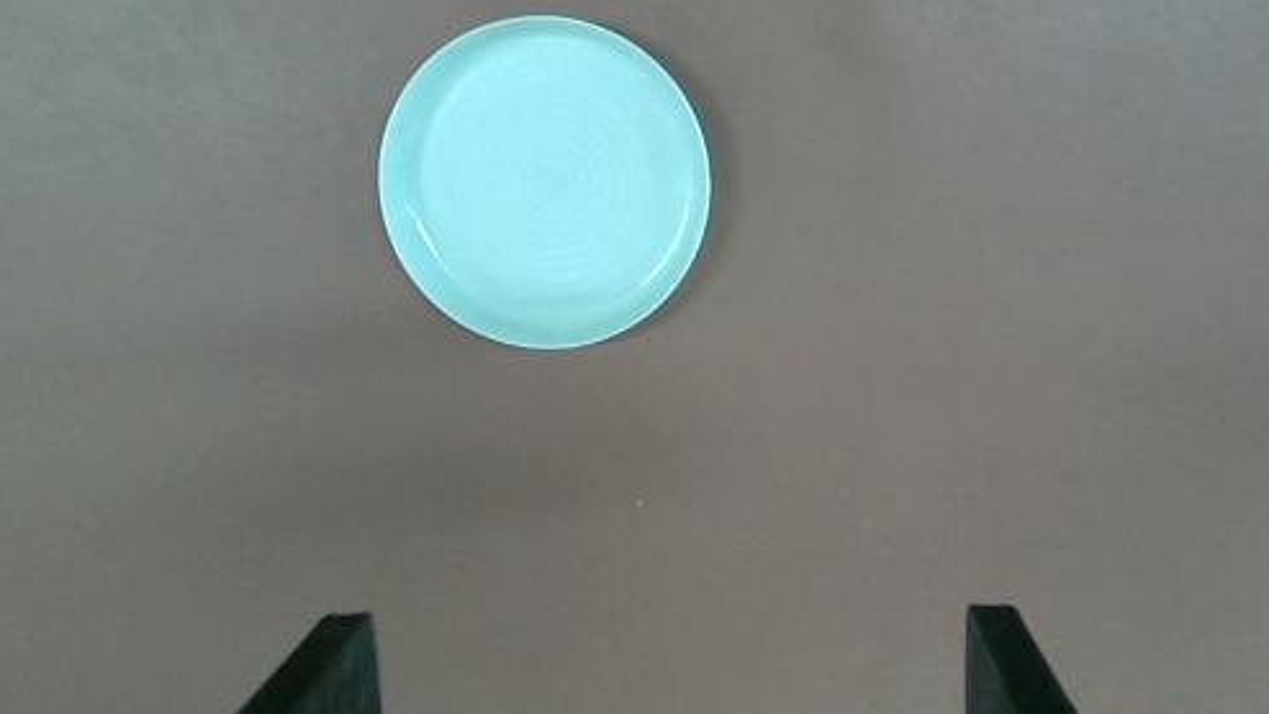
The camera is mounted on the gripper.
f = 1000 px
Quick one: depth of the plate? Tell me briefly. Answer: Depth: 56.0 cm.
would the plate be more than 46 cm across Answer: no
